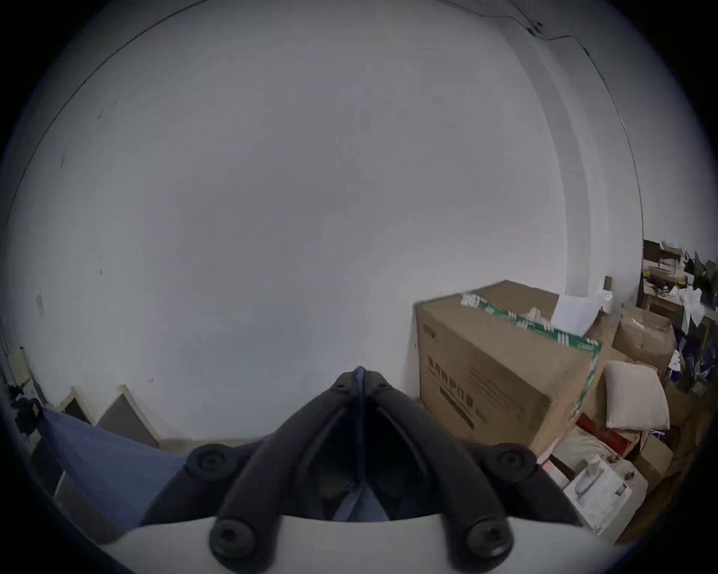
### I'm trying to figure out how much farther back pixel (405, 124) is than pixel (475, 389). Any idea?
1. 1280 millimetres
2. 298 millimetres
3. 144 millimetres
4. 618 millimetres
3. 144 millimetres

### Could you estimate how far pixel (283, 360) is from the camera?
1. 1049 millimetres
2. 732 millimetres
2. 732 millimetres

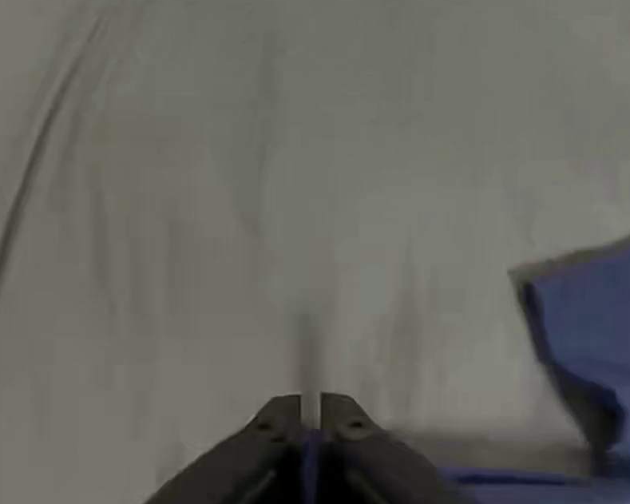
### I'm trying to figure out how much farther back pixel (594, 65) is than pixel (301, 327). Any idea?
1. 22 millimetres
2. 41 millimetres
2. 41 millimetres

### Could you estimate how far pixel (91, 146) is from the camera?
1. 639 millimetres
2. 150 millimetres
3. 310 millimetres
4. 1317 millimetres
2. 150 millimetres

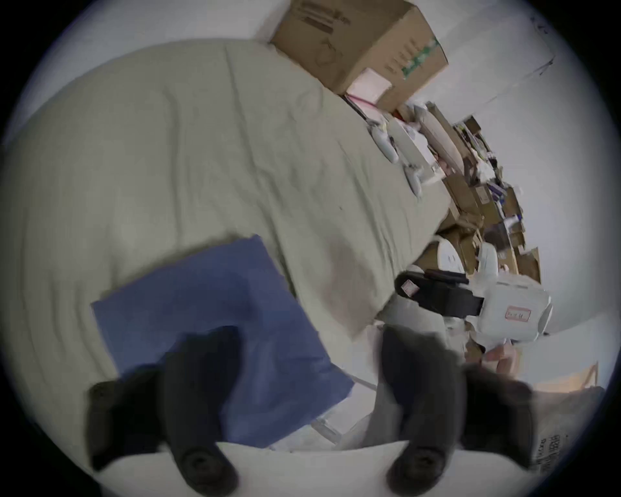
### Could you estimate how far pixel (245, 268) is from the camera?
1. 193 millimetres
2. 391 millimetres
1. 193 millimetres

